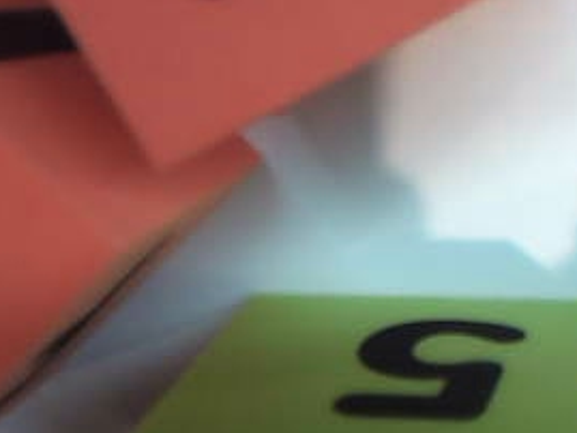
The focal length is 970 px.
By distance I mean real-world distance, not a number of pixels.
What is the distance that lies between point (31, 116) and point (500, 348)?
0.06 metres

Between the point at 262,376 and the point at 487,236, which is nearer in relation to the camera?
the point at 262,376

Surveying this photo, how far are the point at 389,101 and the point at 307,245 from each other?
0.95 inches

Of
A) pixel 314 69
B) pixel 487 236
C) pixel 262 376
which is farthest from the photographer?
pixel 487 236

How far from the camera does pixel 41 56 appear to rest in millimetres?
113

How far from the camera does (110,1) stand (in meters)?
0.09

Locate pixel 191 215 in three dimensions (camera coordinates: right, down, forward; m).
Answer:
(-0.011, 0.000, 0.121)

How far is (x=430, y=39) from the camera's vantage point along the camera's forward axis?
0.13 metres

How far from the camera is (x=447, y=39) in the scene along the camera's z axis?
131mm

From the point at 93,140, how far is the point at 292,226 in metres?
0.04

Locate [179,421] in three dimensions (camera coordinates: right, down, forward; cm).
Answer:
(-1.1, 2.1, 10.5)

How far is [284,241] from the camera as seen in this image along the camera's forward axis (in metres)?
0.14

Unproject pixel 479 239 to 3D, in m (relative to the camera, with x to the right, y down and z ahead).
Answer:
(0.027, 0.003, 0.136)

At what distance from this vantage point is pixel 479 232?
0.447ft

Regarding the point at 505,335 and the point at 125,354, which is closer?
the point at 505,335

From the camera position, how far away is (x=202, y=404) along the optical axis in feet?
0.36

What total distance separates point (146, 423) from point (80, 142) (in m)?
0.03

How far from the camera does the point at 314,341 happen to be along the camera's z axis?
0.13m

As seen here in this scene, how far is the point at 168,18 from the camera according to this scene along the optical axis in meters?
0.09

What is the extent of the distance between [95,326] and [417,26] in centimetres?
8.0

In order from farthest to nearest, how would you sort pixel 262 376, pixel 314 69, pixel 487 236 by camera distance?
pixel 487 236
pixel 262 376
pixel 314 69

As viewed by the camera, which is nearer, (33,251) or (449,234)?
(33,251)
